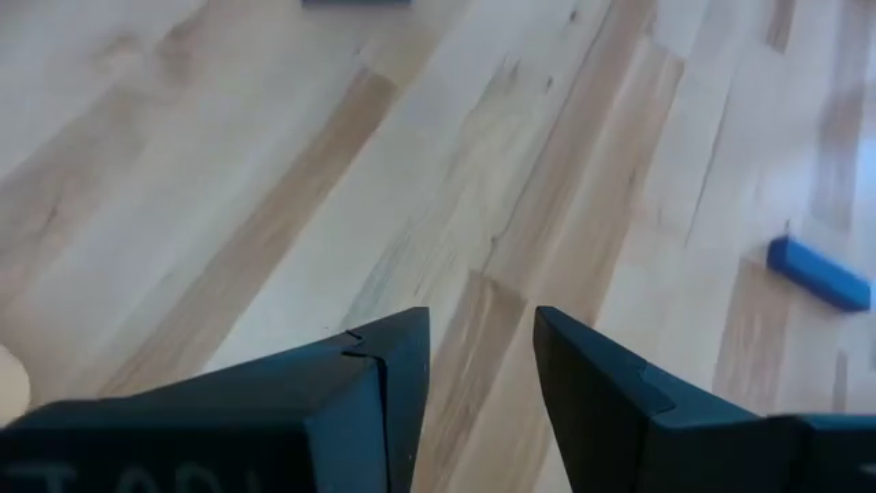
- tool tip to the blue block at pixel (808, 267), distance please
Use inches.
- 12.7 inches
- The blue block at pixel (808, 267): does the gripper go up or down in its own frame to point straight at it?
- down
